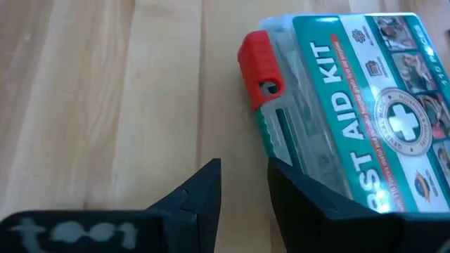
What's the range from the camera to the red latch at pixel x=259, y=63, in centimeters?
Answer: 11.6 centimeters
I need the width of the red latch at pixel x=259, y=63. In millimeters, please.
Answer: 21 millimeters
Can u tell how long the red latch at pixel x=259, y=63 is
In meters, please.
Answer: 0.038 meters
